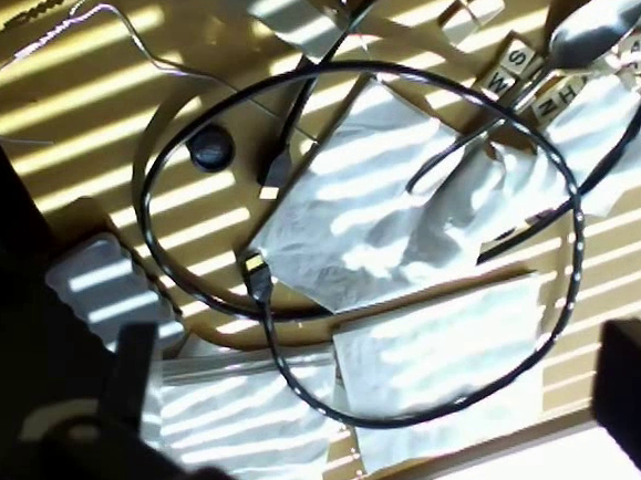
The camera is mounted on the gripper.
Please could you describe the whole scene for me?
A tan surface is crossed by bright stripes of sunlight and covered in assorted items. A black cable curves in a big loop over several white, paper-like sheets, with a spoon and some letter tiles near the top right. A small dark round object sits inside the loop, and dark shapes intrude at the lower edges.

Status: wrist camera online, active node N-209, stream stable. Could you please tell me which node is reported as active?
Node N-209

For this image, determine the depth of the spot at pixel (588, 134). (in centimeters) No need to be exact.
59

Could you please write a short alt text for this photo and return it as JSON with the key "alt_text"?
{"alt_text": "A cluttered tabletop in striped sunlight, with a looped black cable, white sheets, a spoon and letter tiles."}

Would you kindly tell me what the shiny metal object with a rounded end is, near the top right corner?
It is a metal spoon.

